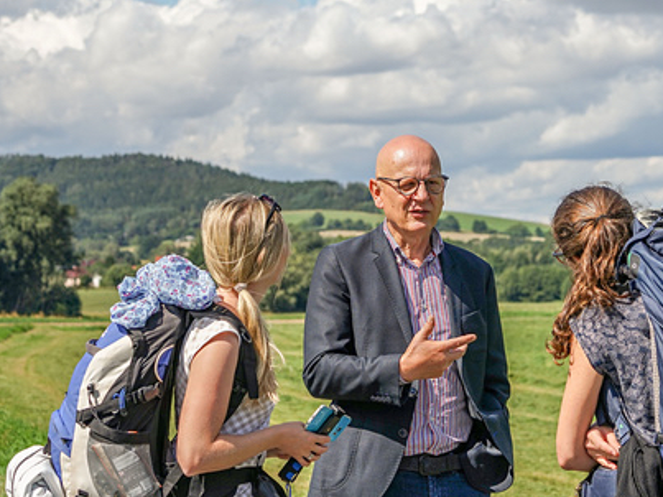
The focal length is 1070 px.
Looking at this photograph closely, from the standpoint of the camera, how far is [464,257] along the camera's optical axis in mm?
3917

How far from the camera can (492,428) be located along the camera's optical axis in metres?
3.66

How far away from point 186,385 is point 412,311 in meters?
0.94

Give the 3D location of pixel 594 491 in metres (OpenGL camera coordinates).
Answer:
(0.84, -0.78, -3.40)

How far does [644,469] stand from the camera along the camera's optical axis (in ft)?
10.1

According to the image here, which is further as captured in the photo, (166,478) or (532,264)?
(532,264)

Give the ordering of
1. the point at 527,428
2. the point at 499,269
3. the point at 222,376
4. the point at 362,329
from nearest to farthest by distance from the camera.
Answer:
1. the point at 222,376
2. the point at 362,329
3. the point at 527,428
4. the point at 499,269

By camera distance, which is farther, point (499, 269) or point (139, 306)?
point (499, 269)

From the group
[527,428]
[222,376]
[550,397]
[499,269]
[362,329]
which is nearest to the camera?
[222,376]

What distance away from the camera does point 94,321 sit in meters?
72.3

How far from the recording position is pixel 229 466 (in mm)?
3226

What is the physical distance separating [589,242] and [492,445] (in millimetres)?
788

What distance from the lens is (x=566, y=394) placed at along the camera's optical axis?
3343 millimetres

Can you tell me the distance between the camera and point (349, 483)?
140 inches

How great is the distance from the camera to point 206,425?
3124 mm

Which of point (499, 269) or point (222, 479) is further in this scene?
point (499, 269)

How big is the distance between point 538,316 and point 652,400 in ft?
145

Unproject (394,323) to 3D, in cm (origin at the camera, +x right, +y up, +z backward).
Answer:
(22, -26, -369)

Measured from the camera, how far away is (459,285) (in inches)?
151

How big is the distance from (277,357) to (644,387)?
1.14m

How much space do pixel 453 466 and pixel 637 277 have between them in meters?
0.93

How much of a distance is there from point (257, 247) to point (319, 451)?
2.24ft

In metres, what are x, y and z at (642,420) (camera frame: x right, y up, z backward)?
(0.92, -0.51, -3.15)
